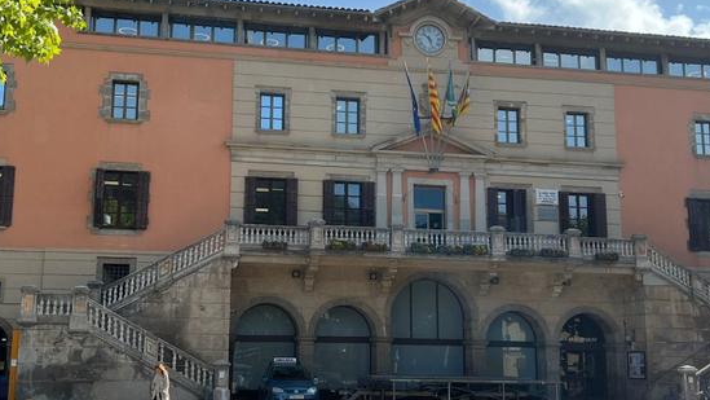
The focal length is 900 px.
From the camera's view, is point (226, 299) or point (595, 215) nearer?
point (226, 299)

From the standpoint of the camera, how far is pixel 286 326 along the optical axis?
98.4 feet

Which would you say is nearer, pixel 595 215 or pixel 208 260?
pixel 208 260

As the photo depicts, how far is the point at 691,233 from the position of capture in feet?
111

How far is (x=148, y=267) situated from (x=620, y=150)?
1784 cm

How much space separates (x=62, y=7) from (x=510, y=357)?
2296cm

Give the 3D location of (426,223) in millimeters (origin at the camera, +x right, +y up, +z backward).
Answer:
(2470, -809, -31465)

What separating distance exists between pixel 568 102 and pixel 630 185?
12.5 ft

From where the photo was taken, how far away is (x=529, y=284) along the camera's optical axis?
31.7m

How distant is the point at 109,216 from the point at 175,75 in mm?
5323

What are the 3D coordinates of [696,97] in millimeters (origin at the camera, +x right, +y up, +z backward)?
(12950, 3888, -34649)

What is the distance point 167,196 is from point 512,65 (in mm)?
13427

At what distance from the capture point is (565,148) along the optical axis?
33135 mm

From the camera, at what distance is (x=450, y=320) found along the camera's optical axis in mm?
31415

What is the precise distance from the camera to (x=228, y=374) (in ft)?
85.6

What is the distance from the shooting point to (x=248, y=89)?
3086 cm

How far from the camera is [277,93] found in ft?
102

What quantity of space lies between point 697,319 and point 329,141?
13.8 metres

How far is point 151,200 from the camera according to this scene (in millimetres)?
29557

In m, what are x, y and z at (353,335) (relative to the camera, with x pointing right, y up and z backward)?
(-0.05, -4.58, -30.42)
